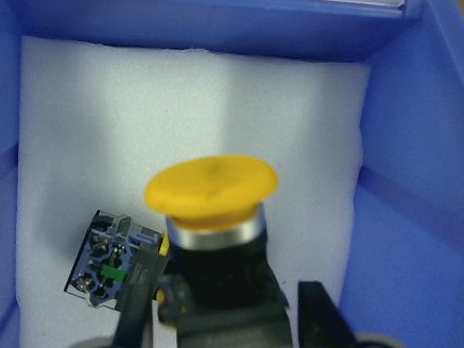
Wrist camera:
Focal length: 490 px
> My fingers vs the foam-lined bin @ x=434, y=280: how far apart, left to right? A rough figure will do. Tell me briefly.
0.08 m right, roughly.
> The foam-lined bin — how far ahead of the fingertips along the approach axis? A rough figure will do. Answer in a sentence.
It's 0.03 m.
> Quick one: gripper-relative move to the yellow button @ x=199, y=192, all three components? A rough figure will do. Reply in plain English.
0.01 m left, 0.04 m up and 0.01 m back in the hand's frame.
